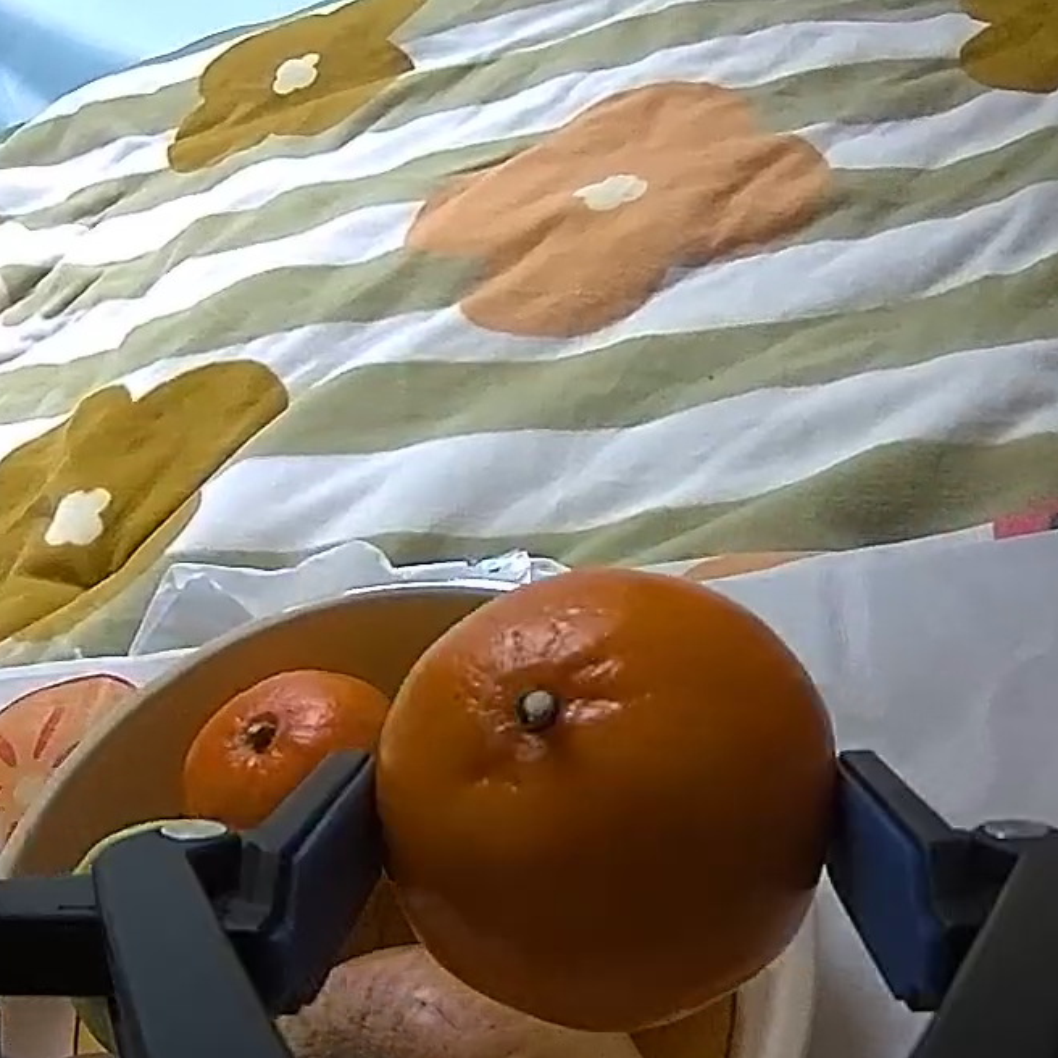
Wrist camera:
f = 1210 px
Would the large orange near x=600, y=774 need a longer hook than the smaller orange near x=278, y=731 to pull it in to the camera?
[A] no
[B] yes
[A] no
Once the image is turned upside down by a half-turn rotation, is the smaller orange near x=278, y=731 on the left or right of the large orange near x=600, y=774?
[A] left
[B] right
[B] right
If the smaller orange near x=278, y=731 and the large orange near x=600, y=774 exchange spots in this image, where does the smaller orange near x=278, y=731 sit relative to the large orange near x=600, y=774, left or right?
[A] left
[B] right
[B] right
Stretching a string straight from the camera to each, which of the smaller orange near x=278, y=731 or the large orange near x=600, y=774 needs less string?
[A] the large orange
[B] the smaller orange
[A] the large orange
